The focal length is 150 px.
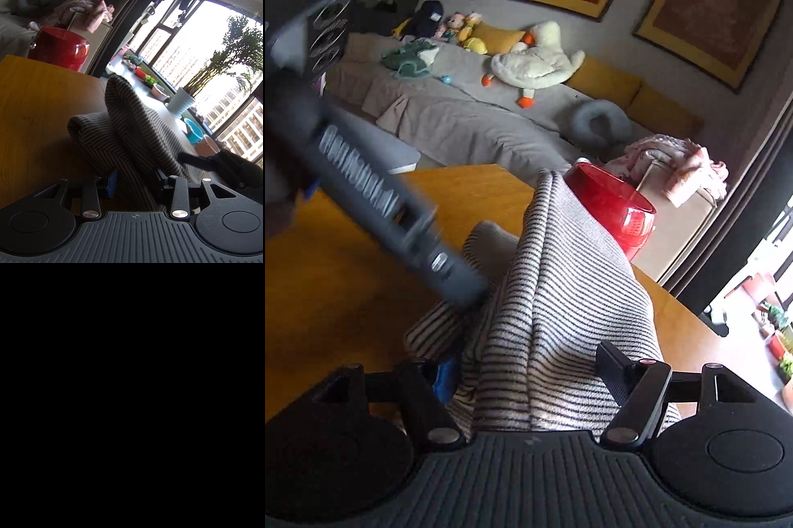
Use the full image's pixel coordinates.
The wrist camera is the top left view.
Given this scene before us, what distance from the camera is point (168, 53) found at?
8.962ft

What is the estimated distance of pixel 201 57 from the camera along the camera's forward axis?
85.91 inches

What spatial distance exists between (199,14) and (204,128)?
7.474 ft

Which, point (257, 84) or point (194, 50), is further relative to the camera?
point (194, 50)

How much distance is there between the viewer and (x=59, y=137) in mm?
195

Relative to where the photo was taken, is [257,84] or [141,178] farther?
[257,84]

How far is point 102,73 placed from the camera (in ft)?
5.085

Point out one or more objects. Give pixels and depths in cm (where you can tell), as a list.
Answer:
- potted palm [182, 101]: 197.4 cm
- red pot [57, 48]: 43.1 cm
- wooden table [23, 112]: 18.0 cm
- bright window [251, 112]
- striped cloth [126, 129]: 15.5 cm

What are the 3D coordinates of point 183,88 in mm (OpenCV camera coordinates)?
(749, -621, 2036)

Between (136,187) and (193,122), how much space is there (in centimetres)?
219.9

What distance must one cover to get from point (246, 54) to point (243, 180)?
7.017 ft

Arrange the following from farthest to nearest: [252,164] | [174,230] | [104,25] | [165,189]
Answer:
[104,25] → [252,164] → [165,189] → [174,230]

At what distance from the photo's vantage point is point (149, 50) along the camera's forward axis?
10.330 feet

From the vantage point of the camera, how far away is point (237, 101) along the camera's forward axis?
1.696 metres

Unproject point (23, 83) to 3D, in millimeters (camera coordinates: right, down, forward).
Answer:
(-200, -89, 216)

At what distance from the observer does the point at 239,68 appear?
1.551 m

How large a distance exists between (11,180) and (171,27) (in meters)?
3.505

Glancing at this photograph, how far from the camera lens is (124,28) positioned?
119.8 centimetres
